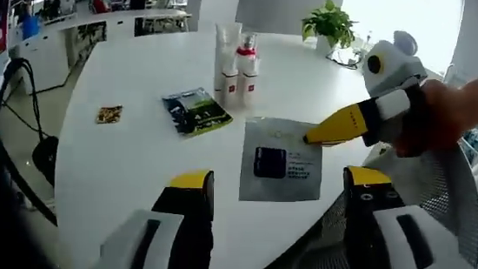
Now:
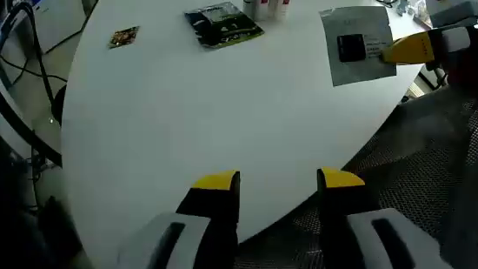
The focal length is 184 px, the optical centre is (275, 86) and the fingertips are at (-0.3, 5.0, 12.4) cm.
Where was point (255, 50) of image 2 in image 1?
[225, 138]
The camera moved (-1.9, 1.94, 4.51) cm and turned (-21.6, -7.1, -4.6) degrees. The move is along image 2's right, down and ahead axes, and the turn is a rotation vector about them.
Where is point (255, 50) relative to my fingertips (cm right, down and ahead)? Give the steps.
Same point in image 1: (225, 138)
Lens distortion: too large to triangulate
Estimated depth ≈ 29.5 cm
Right of the camera ≈ -3.4 cm
Down from the camera ≈ -5.9 cm
From the fingertips = (right, down, depth) − fingertips = (-3.4, -5.9, 29.5) − (-0.3, 5.0, 12.4) = (-3.1, -10.9, 17.1) cm
If I closed now, would that point be between the fingertips? no
